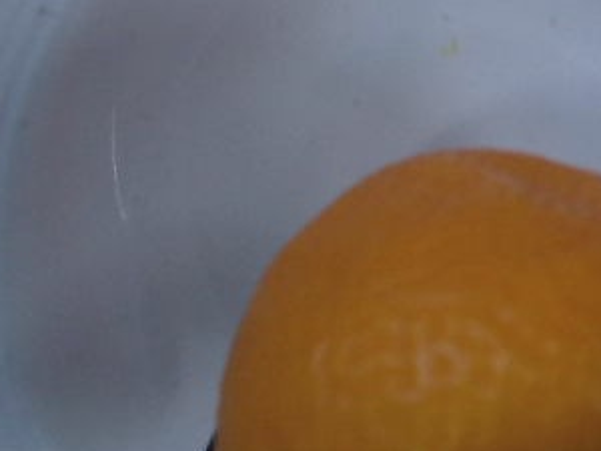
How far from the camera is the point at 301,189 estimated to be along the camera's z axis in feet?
0.543

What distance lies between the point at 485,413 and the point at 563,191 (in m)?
0.037

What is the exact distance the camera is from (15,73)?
0.475ft

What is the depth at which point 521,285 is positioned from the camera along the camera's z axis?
0.318 ft

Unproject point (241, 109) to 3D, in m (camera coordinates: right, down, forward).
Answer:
(-0.010, -0.020, 0.160)

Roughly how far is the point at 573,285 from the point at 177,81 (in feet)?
0.268

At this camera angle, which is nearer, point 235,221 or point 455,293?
point 455,293

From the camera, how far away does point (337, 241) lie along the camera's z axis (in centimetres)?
10.9

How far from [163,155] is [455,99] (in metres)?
0.051

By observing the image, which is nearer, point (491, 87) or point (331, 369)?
point (331, 369)

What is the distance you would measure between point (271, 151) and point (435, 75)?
1.25 inches

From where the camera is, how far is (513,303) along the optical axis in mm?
96

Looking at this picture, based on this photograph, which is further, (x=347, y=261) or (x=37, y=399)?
(x=37, y=399)

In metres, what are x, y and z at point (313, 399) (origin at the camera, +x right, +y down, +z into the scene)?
(0.002, 0.018, 0.100)

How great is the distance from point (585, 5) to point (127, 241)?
0.290 ft

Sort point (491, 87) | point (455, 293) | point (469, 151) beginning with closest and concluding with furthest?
point (455, 293)
point (469, 151)
point (491, 87)

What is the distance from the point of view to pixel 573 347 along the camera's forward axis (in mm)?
94

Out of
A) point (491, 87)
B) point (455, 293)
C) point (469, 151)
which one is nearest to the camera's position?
point (455, 293)

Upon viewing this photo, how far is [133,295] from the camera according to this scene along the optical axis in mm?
167

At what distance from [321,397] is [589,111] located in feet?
0.278

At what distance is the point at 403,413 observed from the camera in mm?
94

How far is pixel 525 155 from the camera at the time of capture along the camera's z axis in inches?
5.00

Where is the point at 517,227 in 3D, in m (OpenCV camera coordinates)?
(0.024, 0.000, 0.103)
